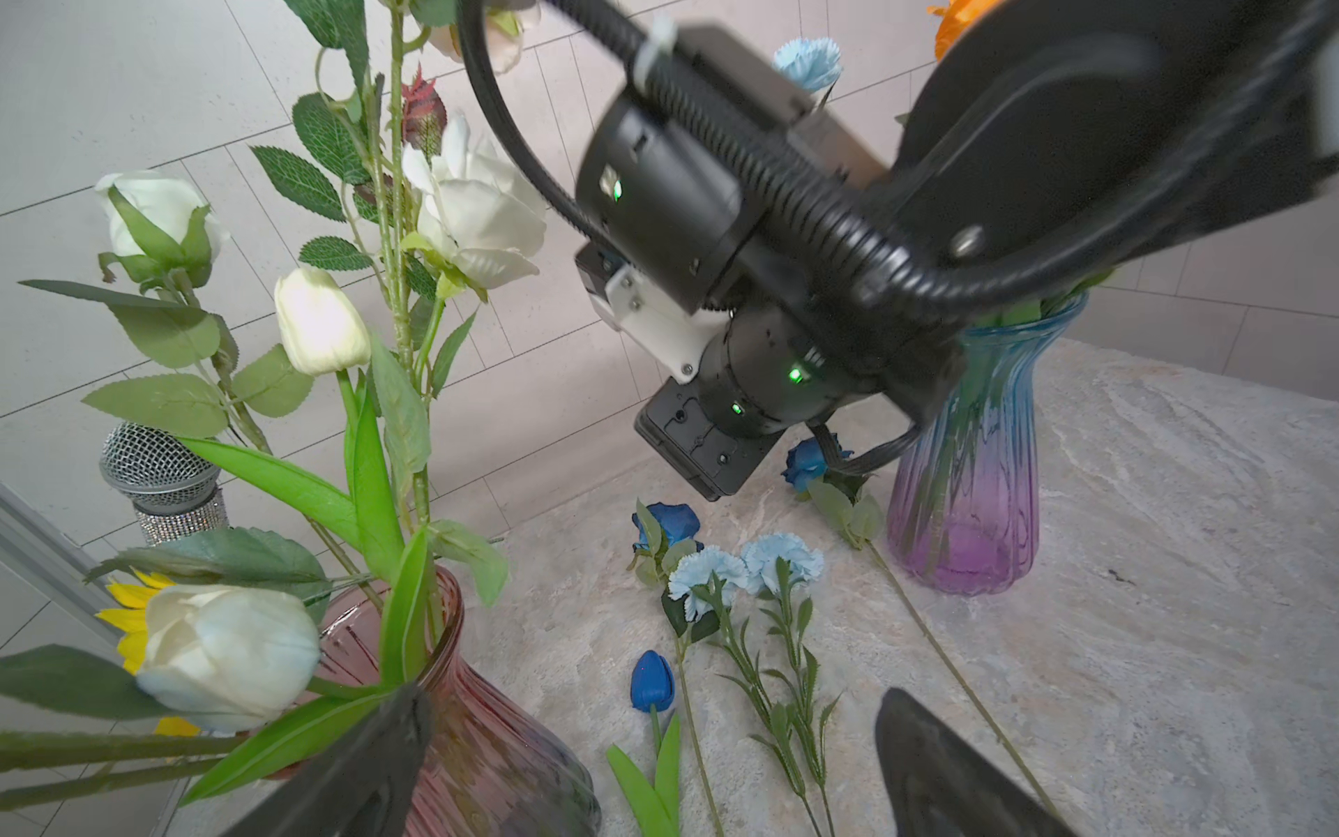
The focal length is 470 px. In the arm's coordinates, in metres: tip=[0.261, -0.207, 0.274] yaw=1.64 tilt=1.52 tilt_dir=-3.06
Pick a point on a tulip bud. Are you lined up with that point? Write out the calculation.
Tulip bud: pixel (653, 681)
Where the gripper would land if lowered vertically: below the picture
Offset right in the picture ≈ -0.068 m
Offset up in the picture ≈ 0.168 m
Picture right, in the arm's axes = (cos(yaw), sin(yaw)) = (cos(1.64), sin(1.64)) = (-0.069, 0.998)
Picture up, in the arm's axes = (-sin(yaw), cos(yaw)) = (-0.998, -0.069)
Move = offset right * picture right + offset up * picture up = -0.068 * (-0.069, 0.998) + 0.168 * (-0.998, -0.069) = (-0.163, -0.079) m
Target = tip + move = (0.261, -0.207) + (-0.163, -0.079) = (0.098, -0.286) m
Length of the move = sqrt((-0.163)^2 + (-0.079)^2) = 0.181 m
Lined up (within 0.02 m)? 0.181 >= 0.02, so no
